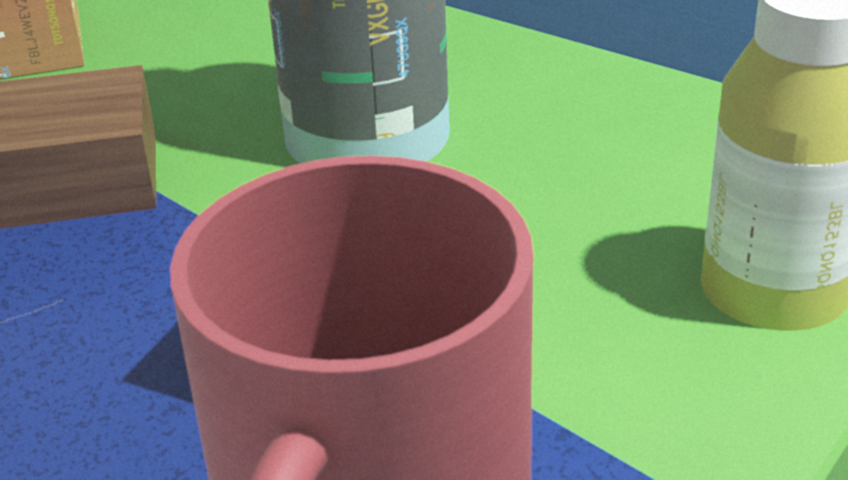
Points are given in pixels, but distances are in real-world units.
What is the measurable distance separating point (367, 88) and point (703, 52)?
290 millimetres

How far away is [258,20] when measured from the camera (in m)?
0.546

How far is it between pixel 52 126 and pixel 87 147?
17mm

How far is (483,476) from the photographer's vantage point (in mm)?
241

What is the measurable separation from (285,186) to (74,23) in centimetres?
27.5

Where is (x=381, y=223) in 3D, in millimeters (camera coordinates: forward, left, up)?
(275, 9, 4)

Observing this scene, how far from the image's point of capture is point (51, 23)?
50.3cm

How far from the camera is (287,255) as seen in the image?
0.274 meters

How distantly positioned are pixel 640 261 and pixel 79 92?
7.77 inches

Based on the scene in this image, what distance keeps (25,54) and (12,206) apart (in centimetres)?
11.0

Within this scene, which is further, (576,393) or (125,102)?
(125,102)

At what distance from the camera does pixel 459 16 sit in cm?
54.1

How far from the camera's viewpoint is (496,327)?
22.4 centimetres

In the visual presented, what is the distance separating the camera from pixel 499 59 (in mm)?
508

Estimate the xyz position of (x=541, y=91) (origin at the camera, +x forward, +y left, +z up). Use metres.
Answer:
(0.486, -0.044, 0.056)

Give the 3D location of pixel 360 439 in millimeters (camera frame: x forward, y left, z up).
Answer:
(223, 11, -35)

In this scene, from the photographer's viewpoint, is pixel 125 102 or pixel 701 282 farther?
pixel 125 102

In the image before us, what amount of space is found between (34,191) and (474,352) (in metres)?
0.241

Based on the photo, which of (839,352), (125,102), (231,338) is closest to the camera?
(231,338)

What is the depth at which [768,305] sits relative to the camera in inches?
14.32

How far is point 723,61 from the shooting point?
2.143ft

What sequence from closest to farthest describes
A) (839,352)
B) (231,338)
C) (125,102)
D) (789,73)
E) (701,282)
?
(231,338) < (789,73) < (839,352) < (701,282) < (125,102)
